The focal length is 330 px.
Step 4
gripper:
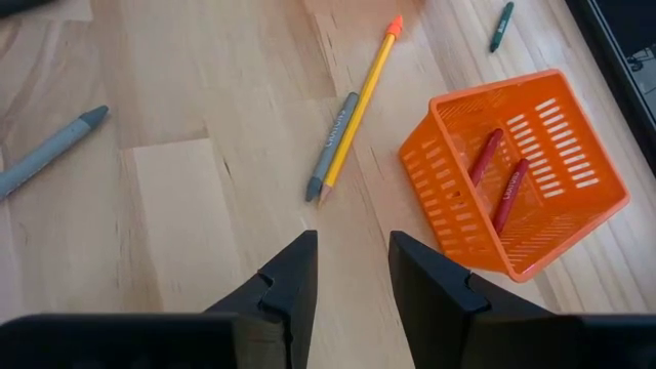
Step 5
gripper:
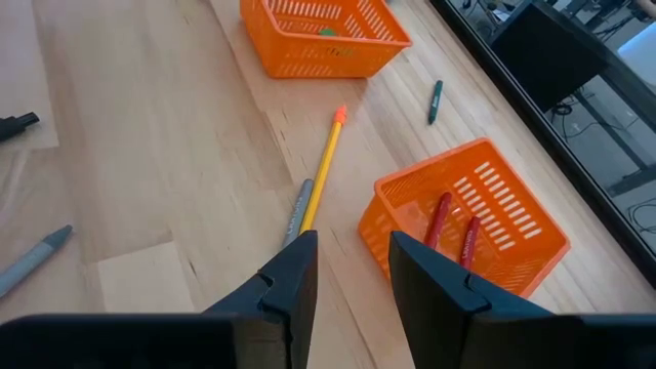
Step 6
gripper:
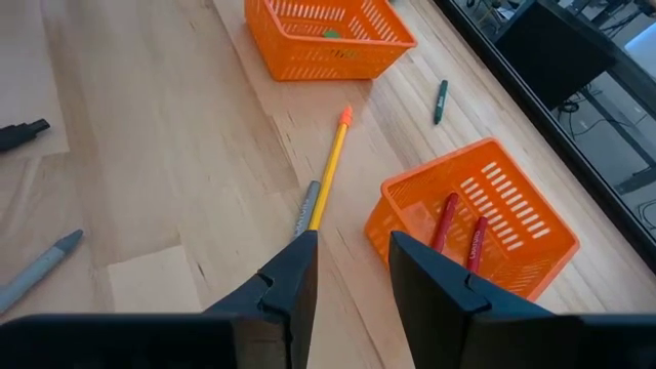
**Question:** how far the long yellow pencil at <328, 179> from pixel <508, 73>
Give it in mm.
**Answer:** approx. 378 mm

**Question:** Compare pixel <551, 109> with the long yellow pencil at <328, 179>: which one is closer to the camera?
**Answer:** the long yellow pencil at <328, 179>

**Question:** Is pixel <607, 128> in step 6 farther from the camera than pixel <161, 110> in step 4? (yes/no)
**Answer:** yes

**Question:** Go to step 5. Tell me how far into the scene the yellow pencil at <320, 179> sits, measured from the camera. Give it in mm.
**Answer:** approx. 264 mm

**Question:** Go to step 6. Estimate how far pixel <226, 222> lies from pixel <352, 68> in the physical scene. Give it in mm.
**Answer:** approx. 198 mm

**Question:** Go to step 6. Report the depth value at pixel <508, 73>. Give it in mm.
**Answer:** approx. 485 mm

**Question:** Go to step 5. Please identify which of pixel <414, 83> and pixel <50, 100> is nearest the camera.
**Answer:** pixel <50, 100>

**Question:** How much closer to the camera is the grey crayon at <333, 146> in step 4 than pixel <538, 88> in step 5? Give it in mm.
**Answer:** 1874 mm

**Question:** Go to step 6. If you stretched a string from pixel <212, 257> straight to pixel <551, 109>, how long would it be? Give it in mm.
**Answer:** approx. 2528 mm

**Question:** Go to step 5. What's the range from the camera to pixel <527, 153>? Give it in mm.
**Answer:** approx. 434 mm

